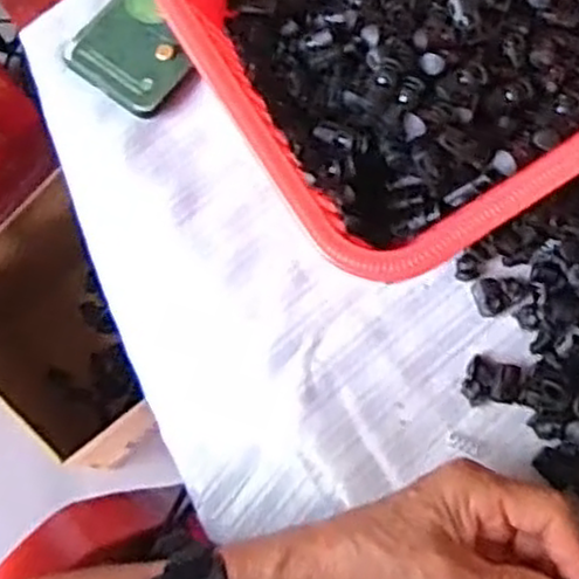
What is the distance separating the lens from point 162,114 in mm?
479

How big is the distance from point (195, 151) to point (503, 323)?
19.3 cm

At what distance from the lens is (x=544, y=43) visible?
439 millimetres

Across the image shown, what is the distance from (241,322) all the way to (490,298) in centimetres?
13.2

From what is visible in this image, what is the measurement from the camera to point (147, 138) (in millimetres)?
482

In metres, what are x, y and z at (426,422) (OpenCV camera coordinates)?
(0.070, 0.066, 0.438)

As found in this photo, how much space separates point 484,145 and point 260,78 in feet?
0.397

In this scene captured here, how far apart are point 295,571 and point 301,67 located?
23.9 cm

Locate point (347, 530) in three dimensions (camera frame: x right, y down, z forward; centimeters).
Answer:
(2.6, 10.3, 38.3)

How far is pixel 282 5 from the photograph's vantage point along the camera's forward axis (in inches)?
17.54

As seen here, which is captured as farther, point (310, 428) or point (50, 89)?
point (50, 89)

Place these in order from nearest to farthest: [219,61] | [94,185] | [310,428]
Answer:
[219,61] < [310,428] < [94,185]

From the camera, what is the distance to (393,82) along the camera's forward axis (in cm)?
40.2

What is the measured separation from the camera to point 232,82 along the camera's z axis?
0.401 m

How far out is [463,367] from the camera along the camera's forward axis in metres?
0.442

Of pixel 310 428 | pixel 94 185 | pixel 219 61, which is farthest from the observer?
pixel 94 185

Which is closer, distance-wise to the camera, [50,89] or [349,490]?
[349,490]

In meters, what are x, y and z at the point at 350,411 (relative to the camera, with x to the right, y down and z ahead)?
(0.031, 0.060, 0.442)

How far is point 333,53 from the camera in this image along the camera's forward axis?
0.420 metres

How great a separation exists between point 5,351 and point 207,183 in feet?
1.628

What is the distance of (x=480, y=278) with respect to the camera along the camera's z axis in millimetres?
447

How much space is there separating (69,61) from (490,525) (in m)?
0.336

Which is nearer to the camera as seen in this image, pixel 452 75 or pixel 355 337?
pixel 452 75
